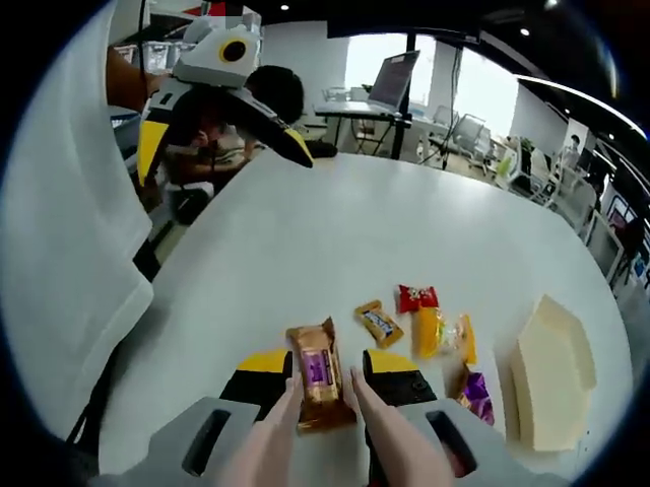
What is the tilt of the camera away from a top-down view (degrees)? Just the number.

48

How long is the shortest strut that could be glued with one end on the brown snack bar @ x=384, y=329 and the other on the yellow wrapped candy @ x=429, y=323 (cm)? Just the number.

1.2

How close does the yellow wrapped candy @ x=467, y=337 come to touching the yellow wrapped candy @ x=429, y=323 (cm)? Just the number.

1.8

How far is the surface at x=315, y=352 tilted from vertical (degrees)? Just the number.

77

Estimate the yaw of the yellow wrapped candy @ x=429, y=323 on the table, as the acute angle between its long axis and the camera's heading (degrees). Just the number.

7

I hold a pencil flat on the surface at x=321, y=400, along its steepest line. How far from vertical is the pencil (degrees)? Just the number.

72

